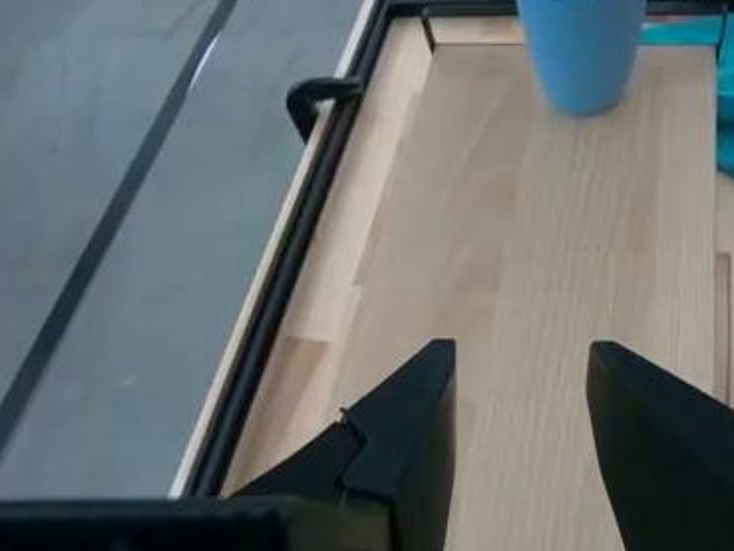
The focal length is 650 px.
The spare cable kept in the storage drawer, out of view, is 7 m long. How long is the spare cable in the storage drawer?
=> 7 m
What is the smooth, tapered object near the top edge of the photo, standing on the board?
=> It looks like a cup.
What distance is the spot @ column 559, row 269 from the camera at in centimeters?
=> 35.1 cm
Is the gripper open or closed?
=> It is open.
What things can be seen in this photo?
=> A blue cup, a pale wooden board on a wooden tabletop, black edging with a black clamp-like piece, some teal material, a grey floor with a dark stripe, and black gripper fingers.
